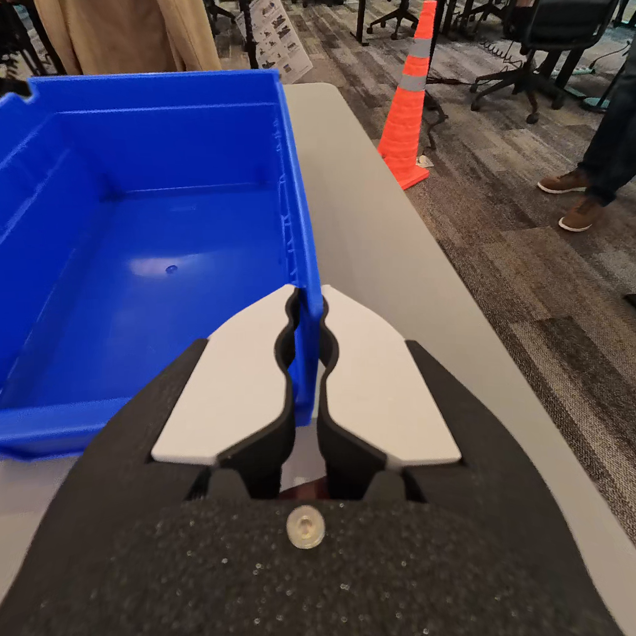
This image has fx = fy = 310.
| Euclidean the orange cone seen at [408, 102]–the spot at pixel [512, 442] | 1.728m |
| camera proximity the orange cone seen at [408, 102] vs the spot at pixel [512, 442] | the spot at pixel [512, 442] |
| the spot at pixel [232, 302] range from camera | 0.243m |
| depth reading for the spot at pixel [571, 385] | 1.010m |
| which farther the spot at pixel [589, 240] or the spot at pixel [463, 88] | the spot at pixel [463, 88] |
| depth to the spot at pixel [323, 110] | 0.474m |
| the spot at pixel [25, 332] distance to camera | 0.213m |
